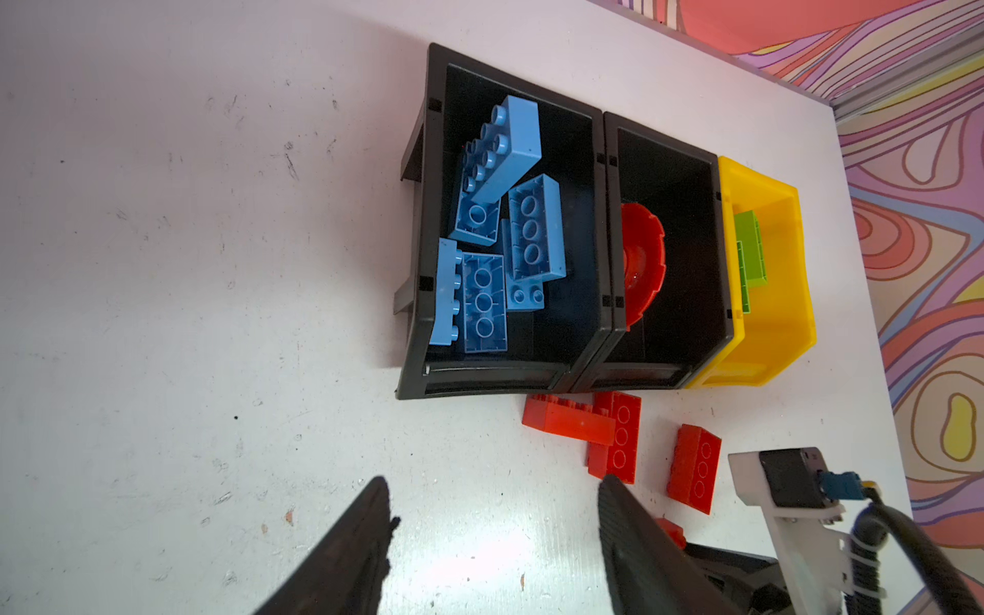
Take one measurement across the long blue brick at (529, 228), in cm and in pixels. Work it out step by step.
Real size ≈ 3.6 cm
Opposite edges: (510, 230), (562, 226)
Size in pixels = √((562 - 510)² + (230 - 226)²) = 52 px
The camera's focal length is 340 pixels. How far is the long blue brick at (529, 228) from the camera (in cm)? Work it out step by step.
Distance = focal length · real size / size in pixels = 340 · 3.6 / 52 = 23.5 cm
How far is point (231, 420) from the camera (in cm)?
19.2
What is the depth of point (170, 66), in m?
0.202
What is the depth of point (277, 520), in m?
0.194
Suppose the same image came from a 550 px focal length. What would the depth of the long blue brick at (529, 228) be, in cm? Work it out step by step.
Distance = focal length · real size / size in pixels = 550 · 3.6 / 52 = 38.1 cm
